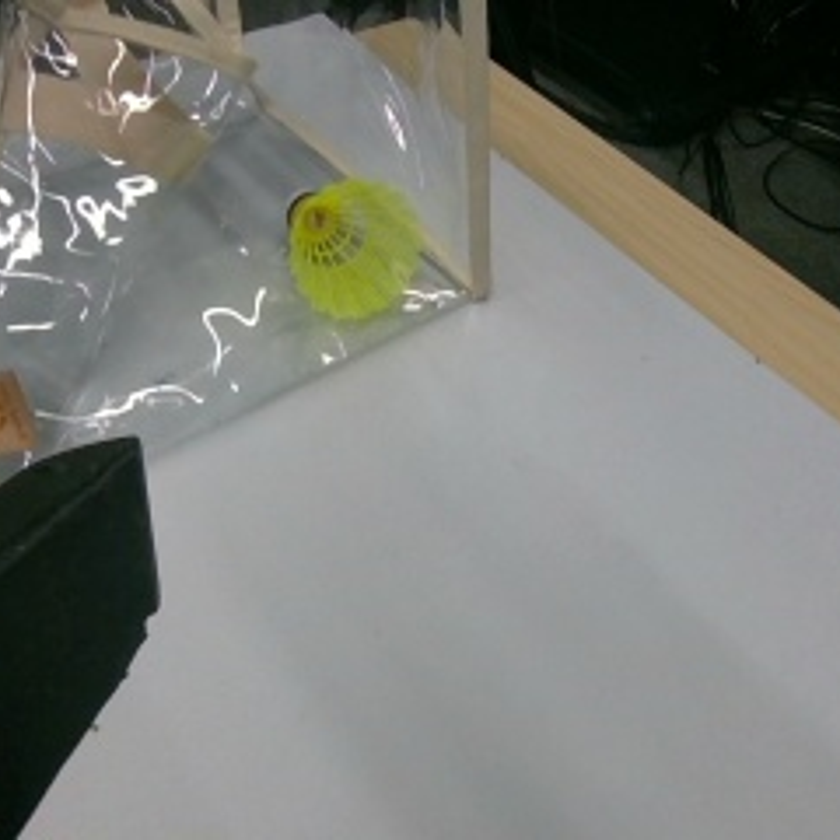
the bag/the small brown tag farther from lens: bag
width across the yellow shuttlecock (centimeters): 6
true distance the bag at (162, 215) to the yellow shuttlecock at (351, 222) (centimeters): 9
